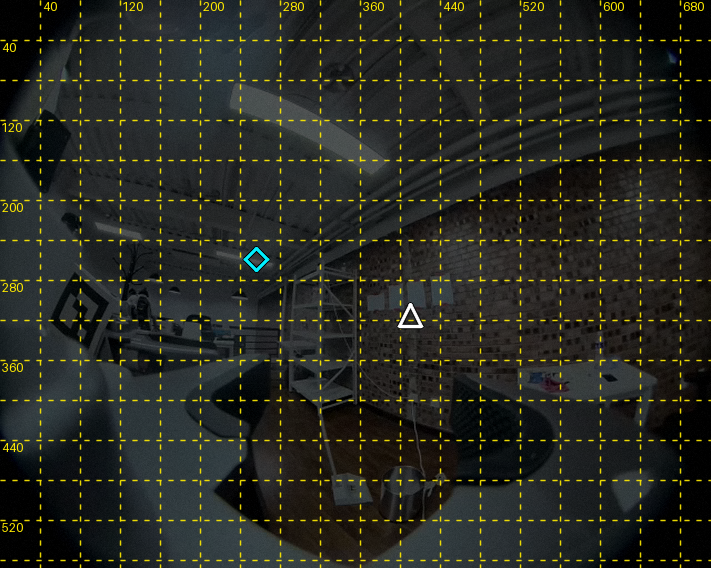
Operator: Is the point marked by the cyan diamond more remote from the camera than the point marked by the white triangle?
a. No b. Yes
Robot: b. Yes
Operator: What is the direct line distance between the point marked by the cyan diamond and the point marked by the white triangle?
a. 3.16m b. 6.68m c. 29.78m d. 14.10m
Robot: a. 3.16m
